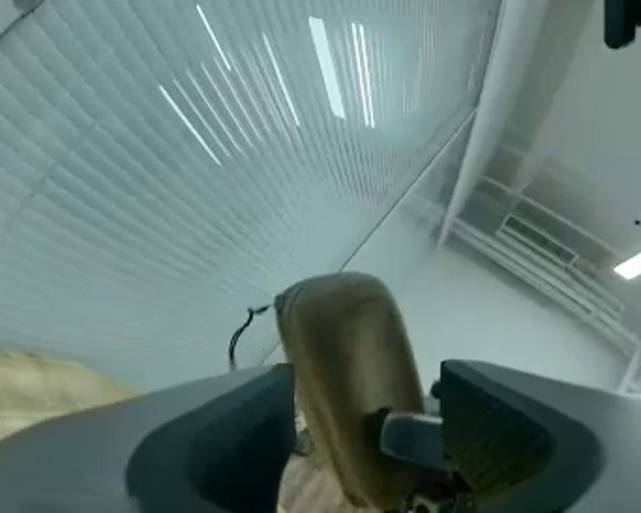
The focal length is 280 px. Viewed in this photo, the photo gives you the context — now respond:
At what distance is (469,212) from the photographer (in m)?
2.997

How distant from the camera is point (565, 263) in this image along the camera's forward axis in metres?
2.266

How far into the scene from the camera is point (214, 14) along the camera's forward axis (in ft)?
0.904

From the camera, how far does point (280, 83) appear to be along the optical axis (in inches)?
16.51

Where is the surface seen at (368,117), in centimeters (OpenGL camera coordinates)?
(11.6, 35.5, -65.4)

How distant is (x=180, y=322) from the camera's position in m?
0.611

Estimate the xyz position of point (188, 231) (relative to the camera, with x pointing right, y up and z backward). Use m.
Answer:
(-0.233, 0.040, -0.483)

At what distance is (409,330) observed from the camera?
120.87 inches

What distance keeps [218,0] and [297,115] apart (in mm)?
249

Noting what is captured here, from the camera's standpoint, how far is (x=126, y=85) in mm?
268

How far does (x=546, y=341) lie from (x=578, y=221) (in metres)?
1.433

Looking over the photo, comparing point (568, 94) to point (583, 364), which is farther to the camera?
point (583, 364)

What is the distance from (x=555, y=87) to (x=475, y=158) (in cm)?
89.3

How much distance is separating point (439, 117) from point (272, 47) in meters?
0.868

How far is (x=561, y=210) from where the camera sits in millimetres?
2353

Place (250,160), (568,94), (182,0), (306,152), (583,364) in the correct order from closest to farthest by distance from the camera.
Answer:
(182,0) → (250,160) → (306,152) → (568,94) → (583,364)

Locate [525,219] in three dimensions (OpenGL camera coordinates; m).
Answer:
(2.190, 0.345, -2.537)

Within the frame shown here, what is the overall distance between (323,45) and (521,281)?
352.6cm

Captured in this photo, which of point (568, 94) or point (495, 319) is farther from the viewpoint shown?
point (495, 319)

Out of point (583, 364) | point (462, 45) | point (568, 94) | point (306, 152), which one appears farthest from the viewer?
point (583, 364)

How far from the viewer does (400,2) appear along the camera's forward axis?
458 mm

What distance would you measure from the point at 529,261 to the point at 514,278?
464mm

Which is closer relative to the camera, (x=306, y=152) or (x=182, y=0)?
(x=182, y=0)
